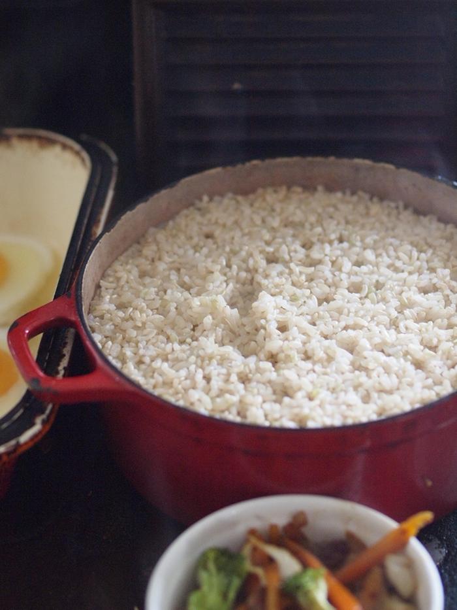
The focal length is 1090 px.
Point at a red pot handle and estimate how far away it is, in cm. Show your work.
Pixel: (64, 385)
Edge pixels: (25, 314), (98, 401)
Size in pixels = √((98 − 25)² + (401 − 314)²) = 114 px
Physical size ≈ 6.4 cm
Distance from the camera = focal length × physical size ÷ size in pixels = 1090 × 6.4 ÷ 114 = 61.2 cm
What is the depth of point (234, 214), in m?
0.785
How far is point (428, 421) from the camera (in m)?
0.590
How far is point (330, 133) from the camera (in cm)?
80.6
